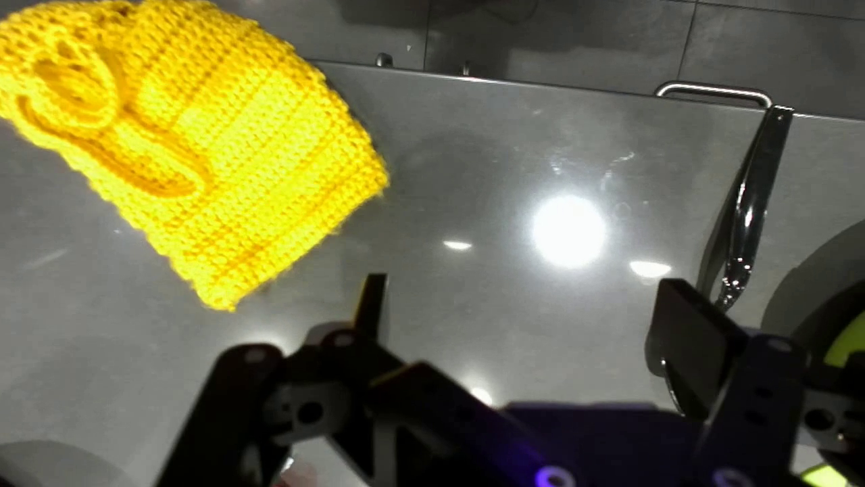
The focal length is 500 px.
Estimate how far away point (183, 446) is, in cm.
8.2
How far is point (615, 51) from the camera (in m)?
1.182
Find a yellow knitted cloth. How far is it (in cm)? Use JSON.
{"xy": [178, 103], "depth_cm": 31.2}
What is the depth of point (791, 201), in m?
0.351
